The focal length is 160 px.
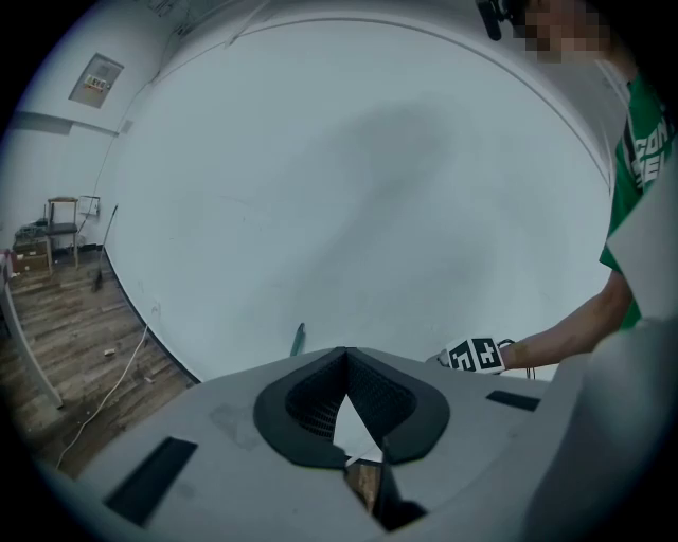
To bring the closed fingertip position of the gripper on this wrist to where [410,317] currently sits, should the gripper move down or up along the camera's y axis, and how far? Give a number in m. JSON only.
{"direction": "down", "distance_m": 0.076}

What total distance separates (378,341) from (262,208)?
51.8cm

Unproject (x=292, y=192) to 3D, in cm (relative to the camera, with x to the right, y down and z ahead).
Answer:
(-13.4, -21.8, 40.7)

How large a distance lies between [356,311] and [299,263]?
20.8cm

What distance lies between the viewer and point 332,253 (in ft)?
1.370

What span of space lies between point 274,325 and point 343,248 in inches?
12.84

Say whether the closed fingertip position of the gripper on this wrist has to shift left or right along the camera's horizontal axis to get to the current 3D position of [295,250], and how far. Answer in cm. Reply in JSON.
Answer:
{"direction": "left", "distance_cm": 13.6}

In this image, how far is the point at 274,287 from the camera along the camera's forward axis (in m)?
0.454

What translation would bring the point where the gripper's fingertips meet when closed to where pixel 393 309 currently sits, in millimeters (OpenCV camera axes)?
(134, 54, 307)

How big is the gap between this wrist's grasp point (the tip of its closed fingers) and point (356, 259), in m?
0.314

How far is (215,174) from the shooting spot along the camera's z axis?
430mm

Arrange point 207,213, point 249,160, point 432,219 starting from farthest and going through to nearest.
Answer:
point 207,213
point 249,160
point 432,219

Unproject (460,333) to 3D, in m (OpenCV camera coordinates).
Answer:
(0.359, 0.192, 0.399)

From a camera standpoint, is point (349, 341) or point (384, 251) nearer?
point (384, 251)

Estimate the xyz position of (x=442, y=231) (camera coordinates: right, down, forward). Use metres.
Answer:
(0.264, -0.103, 0.371)

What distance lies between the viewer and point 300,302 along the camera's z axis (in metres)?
0.450

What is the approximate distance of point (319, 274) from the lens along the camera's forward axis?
0.430 meters

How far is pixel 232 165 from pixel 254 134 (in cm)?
12.6

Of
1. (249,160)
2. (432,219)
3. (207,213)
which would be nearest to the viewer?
(432,219)

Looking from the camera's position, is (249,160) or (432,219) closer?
(432,219)

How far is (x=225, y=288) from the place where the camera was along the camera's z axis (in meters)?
0.483

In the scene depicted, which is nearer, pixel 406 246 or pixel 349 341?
pixel 406 246

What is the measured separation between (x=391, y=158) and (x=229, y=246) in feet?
1.808

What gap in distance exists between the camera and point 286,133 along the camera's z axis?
0.383 m

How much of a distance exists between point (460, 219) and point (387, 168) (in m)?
0.237

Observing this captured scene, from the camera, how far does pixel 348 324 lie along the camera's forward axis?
0.440 m

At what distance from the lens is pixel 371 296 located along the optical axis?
420 mm
